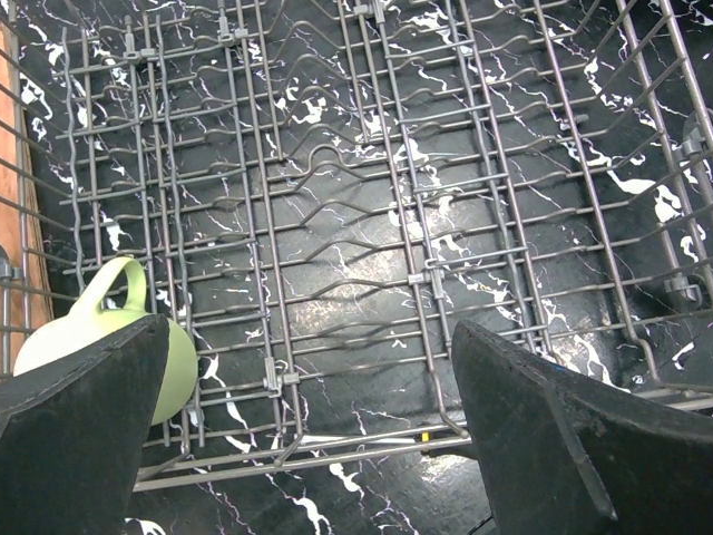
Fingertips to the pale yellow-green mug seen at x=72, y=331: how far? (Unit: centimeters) 17.2
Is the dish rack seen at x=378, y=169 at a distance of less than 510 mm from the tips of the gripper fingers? Yep.
